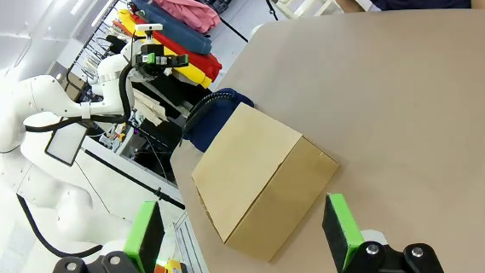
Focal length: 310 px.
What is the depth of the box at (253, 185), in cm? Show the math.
Actual size ≈ 17.5 cm
Edge pixels: (219, 233), (293, 130)
Size in the image = sqrt((293 - 219)^2 + (233 - 130)^2) = 127 px
Distance from the camera = focal length * actual size / size in the image = 310 * 17.5 / 127 = 42.7 cm
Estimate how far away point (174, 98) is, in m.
2.022
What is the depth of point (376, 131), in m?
0.399
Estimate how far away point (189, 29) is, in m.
2.017
